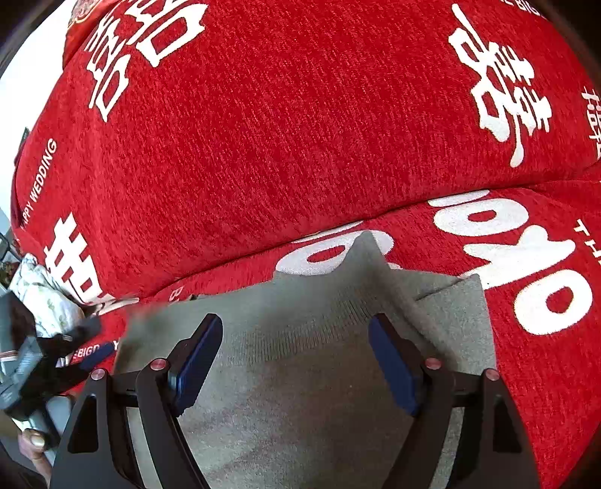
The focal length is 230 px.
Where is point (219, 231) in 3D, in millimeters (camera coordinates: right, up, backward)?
(-88, 30, -263)

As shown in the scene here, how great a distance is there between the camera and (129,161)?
21.3 centimetres

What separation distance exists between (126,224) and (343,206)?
29.3 centimetres

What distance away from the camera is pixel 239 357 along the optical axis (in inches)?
7.09

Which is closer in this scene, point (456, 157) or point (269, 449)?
point (269, 449)

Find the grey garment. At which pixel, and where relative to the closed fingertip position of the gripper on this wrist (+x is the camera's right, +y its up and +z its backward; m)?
(300,394), offset (0.003, -0.054, -0.005)

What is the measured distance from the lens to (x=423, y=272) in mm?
179

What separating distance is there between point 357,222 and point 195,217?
195mm

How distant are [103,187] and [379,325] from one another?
15.03 inches

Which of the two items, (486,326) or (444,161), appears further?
(444,161)

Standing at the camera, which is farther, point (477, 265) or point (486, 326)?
point (477, 265)

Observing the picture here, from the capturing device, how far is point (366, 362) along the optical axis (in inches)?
5.31

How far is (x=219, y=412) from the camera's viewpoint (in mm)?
141

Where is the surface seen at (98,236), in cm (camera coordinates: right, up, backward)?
(-35.1, 3.8, -30.4)

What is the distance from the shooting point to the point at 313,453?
99 mm

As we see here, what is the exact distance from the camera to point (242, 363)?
0.174m

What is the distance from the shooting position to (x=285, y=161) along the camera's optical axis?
204mm

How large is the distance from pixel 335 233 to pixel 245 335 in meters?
0.164

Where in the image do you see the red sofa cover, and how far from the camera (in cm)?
(263,151), 19.9 cm
